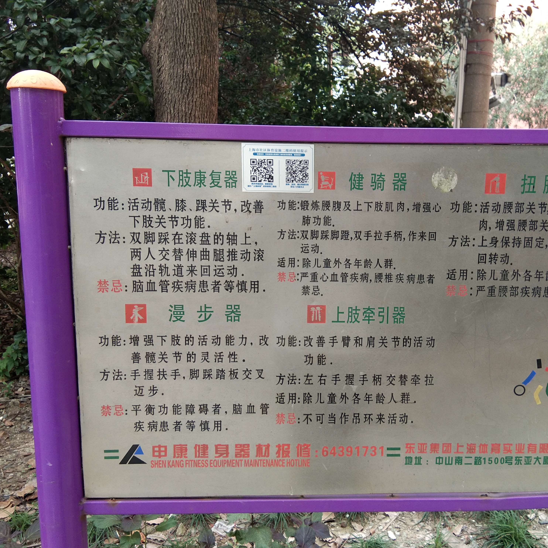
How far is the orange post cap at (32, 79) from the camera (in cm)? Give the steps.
Edges: (7, 83), (65, 87)
Physical size ≈ 12.6 cm
Apparent size = √((65 - 7)² + (87 - 83)²) = 58 px
Focal length ≈ 690 px
Depth = focal length × physical size / apparent size = 690 × 12.6 / 58 = 149.9 cm
